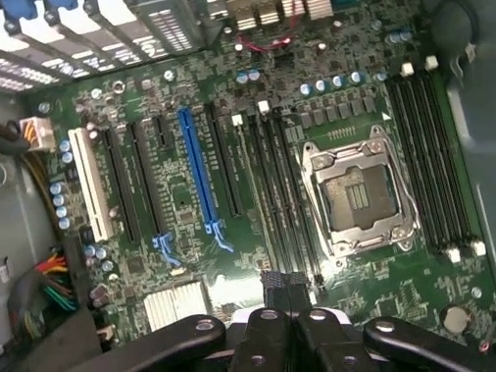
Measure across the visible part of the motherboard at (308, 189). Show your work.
Physical size: about 30.6 cm
Endpoints: (85, 250), (459, 149)
Size in the image = sqrt((459 - 85)^2 + (250 - 149)^2) = 387 px
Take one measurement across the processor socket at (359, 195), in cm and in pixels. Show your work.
Physical size: about 8.2 cm
Endpoints: (347, 146), (372, 248)
Size in the image = sqrt((372 - 347)^2 + (248 - 146)^2) = 105 px
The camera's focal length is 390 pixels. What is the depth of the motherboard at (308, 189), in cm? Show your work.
Distance = focal length * physical size / size in the image = 390 * 30.6 / 387 = 30.8 cm
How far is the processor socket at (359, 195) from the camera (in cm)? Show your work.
Distance = focal length * physical size / size in the image = 390 * 8.2 / 105 = 30.5 cm
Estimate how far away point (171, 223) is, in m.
0.30
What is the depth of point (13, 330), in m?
0.23
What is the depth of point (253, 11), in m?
0.29
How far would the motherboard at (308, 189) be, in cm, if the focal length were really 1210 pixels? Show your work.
Distance = focal length * physical size / size in the image = 1210 * 30.6 / 387 = 95.7 cm
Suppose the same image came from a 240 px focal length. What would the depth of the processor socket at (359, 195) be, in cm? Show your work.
Distance = focal length * physical size / size in the image = 240 * 8.2 / 105 = 18.7 cm
